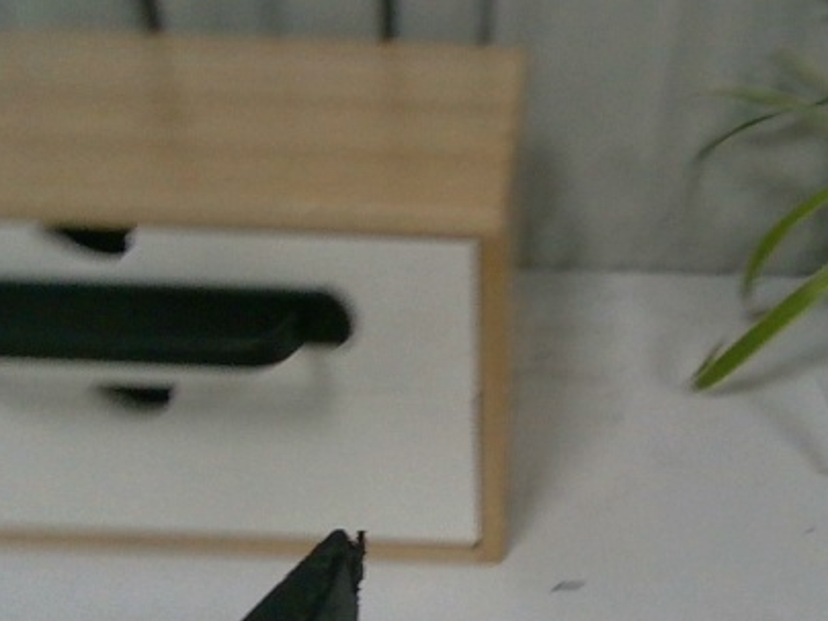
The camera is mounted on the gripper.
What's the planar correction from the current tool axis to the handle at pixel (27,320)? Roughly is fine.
left 218mm; down 86mm
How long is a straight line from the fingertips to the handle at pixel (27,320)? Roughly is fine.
321mm
